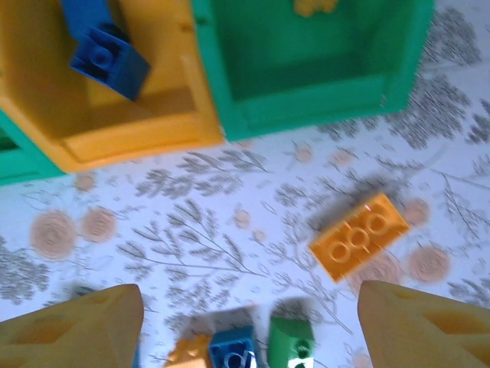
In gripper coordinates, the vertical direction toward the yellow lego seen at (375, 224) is down.
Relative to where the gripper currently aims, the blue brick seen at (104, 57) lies 98 millimeters left and 64 millimeters up.
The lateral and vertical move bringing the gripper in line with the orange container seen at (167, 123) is 52 millimeters left and 25 millimeters up.
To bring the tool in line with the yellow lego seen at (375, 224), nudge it right.
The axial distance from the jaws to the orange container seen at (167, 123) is 124 millimeters.
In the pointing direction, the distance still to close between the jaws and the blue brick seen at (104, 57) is 151 millimeters.
